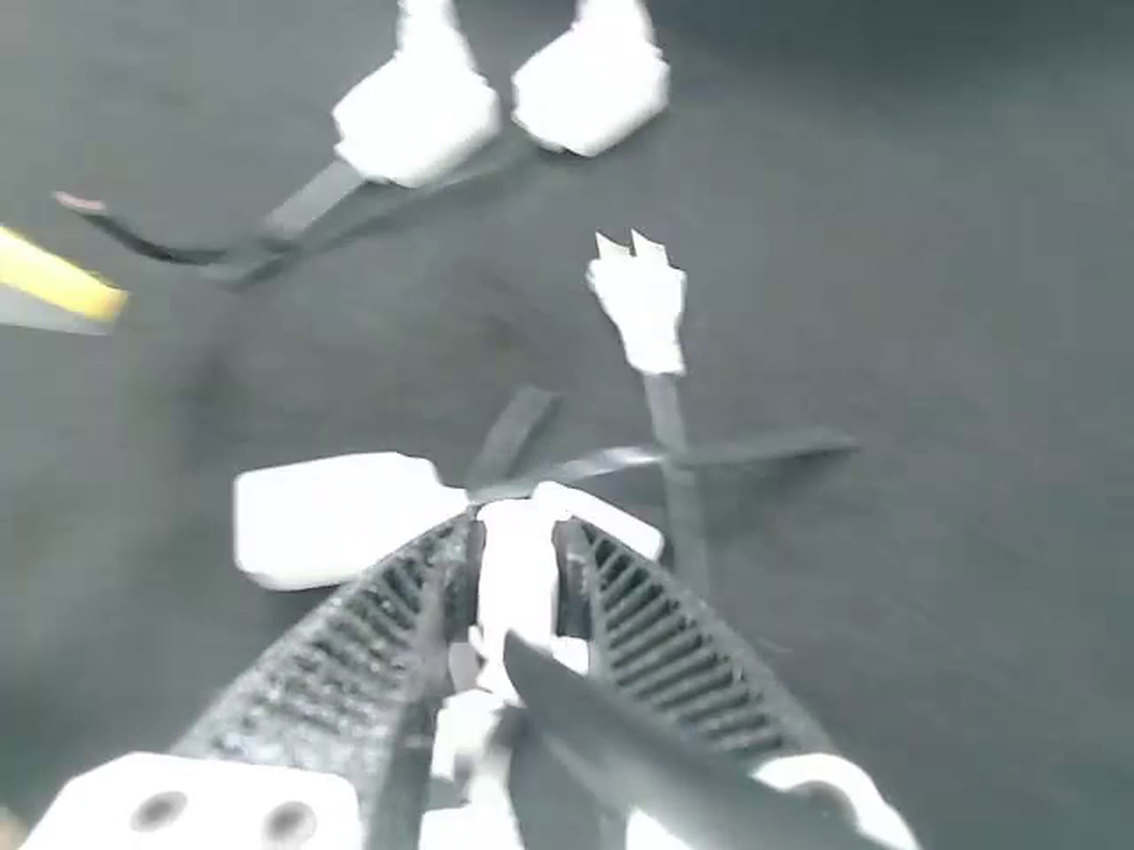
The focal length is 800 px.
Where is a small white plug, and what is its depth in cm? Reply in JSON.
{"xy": [640, 291], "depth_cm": 26.5}
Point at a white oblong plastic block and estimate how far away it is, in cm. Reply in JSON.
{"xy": [316, 521], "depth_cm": 21.8}
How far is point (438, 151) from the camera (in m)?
0.303
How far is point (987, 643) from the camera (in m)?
0.210
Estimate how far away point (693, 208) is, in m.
0.286
